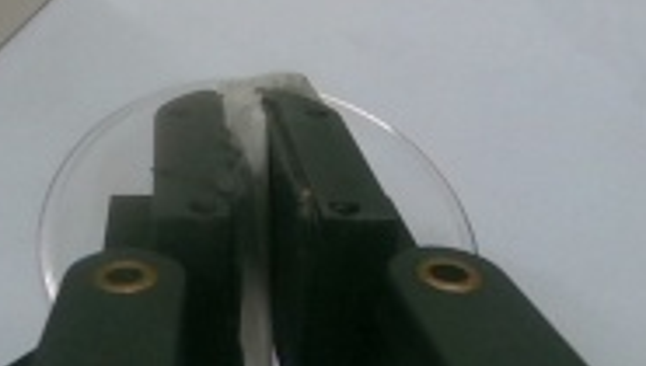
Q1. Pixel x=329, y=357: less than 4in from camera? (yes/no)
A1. Yes

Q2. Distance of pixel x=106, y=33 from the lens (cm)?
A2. It's 28.2cm away.

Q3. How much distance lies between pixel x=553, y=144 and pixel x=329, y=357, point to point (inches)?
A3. roughly 8.8in

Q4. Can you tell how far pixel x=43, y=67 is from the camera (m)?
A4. Maybe 0.264m.

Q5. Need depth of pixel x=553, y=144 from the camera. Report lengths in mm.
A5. The camera is 289mm from pixel x=553, y=144.

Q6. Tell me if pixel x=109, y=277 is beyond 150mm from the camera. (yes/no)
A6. No

